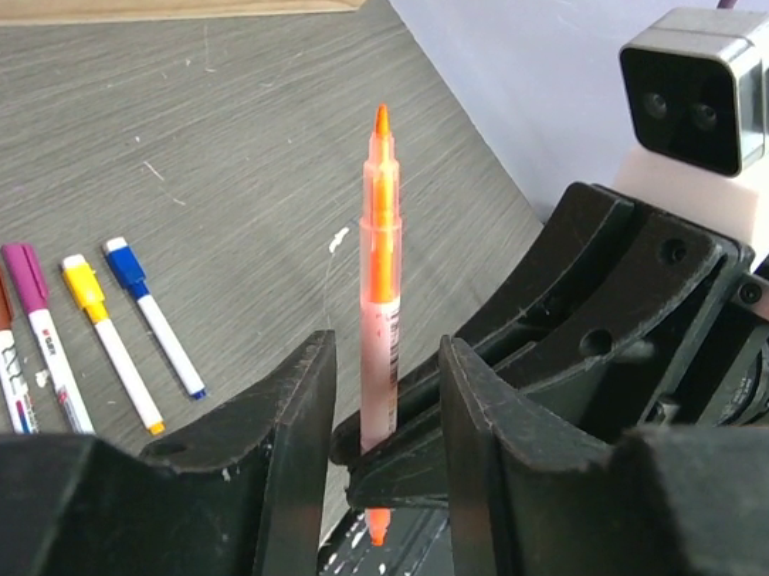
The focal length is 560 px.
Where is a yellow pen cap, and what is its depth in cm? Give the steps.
Position in the image: (78, 273)
Endpoints: (70, 257), (99, 320)
Size in the image = sqrt((99 - 70)**2 + (320 - 257)**2) = 69 px
Physical size ~ 4.0 cm
Distance from the camera = focal length * physical size / size in the image = 560 * 4.0 / 69 = 32.5 cm
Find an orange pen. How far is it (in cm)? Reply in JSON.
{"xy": [382, 223], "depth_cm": 12.4}
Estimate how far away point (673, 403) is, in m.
0.165
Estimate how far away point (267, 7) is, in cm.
49.0
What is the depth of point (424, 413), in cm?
15.7
